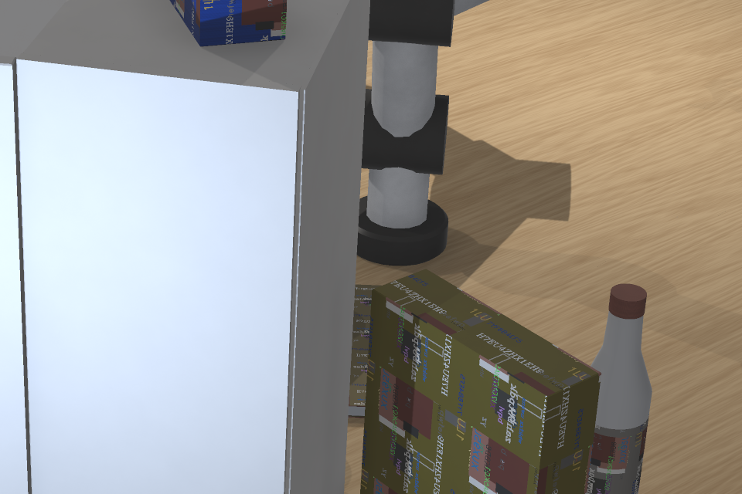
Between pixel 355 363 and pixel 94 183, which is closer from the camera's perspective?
pixel 94 183

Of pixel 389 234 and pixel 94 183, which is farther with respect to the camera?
pixel 389 234

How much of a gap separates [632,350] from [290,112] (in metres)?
0.479

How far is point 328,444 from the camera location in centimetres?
167.1

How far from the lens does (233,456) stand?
1479 mm

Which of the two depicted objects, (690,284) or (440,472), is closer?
(440,472)

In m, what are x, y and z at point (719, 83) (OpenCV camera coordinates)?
(0.454, -0.213, 2.658)

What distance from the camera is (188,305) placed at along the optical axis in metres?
1.426

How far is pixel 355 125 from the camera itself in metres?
1.594

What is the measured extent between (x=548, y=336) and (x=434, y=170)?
0.719 feet

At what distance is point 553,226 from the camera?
2282 millimetres

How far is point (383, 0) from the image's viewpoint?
77.82 inches

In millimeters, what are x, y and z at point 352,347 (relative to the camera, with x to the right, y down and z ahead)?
(-18, 99, 2006)

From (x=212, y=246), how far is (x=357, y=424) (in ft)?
1.788

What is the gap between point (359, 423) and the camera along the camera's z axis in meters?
1.912

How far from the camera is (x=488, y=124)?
8.239ft

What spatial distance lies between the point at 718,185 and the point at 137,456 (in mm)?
1093
